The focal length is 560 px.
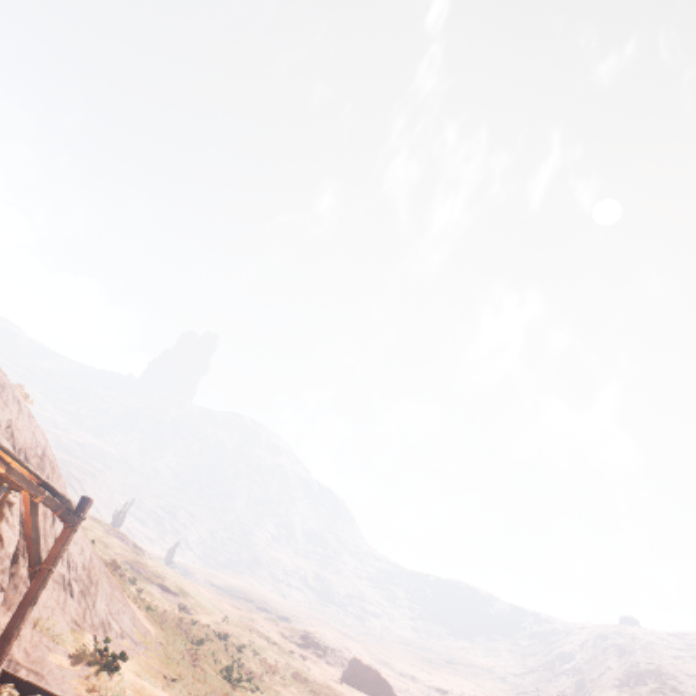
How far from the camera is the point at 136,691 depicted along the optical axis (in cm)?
1268

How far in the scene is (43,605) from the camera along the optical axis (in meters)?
13.6

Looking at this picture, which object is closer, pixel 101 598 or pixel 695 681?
pixel 101 598

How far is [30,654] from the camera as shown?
1212cm

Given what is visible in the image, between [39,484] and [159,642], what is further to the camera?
[159,642]

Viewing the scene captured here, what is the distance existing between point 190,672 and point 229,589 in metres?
62.1

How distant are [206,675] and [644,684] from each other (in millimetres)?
69096

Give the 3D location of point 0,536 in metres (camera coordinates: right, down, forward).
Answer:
(-8.16, 4.42, 12.60)

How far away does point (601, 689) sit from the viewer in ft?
229

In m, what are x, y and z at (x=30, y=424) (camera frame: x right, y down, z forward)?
(-9.49, 2.28, 16.05)

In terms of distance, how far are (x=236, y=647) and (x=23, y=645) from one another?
966 inches

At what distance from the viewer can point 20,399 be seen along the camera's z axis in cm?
1610

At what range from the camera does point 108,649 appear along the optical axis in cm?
1343

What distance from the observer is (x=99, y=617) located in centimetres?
1539

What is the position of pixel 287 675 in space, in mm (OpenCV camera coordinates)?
(-4320, 22130, 37988)

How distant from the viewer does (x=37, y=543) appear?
11.3m

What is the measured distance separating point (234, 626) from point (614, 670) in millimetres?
56253

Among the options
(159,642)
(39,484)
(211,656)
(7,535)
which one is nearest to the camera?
(39,484)

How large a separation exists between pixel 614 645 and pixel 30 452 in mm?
88119

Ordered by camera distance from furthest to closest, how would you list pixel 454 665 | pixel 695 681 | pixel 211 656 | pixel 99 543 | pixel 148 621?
pixel 454 665 → pixel 695 681 → pixel 99 543 → pixel 211 656 → pixel 148 621

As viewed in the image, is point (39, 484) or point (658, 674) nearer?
point (39, 484)

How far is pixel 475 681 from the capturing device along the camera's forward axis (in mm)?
77110

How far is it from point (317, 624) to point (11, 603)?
219 feet
